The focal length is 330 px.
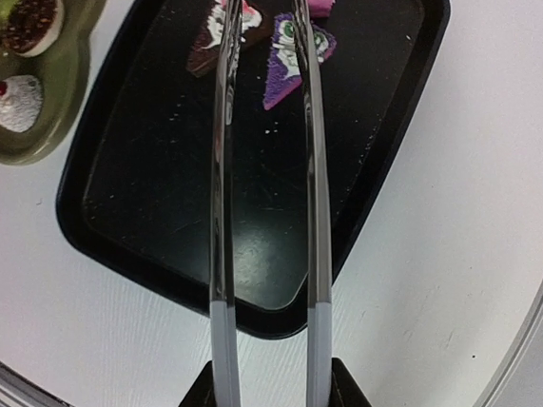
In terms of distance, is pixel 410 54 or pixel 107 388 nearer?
pixel 410 54

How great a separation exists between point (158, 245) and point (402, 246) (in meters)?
0.210

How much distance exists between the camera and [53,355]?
11.54 inches

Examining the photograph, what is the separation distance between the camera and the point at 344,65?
0.802ft

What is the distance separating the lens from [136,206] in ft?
0.869

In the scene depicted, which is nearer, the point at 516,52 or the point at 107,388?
the point at 516,52

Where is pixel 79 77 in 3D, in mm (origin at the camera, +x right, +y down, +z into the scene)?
(-170, -112, 241)

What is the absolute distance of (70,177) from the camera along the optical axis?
0.796 feet

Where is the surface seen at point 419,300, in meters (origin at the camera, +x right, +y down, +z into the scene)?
(0.136, 0.088, 0.269)

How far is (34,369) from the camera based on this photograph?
299 millimetres

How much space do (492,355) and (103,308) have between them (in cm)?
41.4

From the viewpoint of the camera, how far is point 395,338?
0.903 feet

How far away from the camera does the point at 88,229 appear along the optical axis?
264mm

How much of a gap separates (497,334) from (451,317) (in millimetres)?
75

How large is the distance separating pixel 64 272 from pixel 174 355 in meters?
0.138

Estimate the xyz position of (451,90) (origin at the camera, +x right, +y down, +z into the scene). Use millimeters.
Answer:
(156, -99, 244)

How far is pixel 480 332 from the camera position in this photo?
273mm

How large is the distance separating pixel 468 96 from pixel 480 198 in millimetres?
93

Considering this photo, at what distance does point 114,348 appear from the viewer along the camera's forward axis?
28.7 centimetres

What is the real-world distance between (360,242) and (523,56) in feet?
0.830

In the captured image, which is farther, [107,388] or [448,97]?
[107,388]
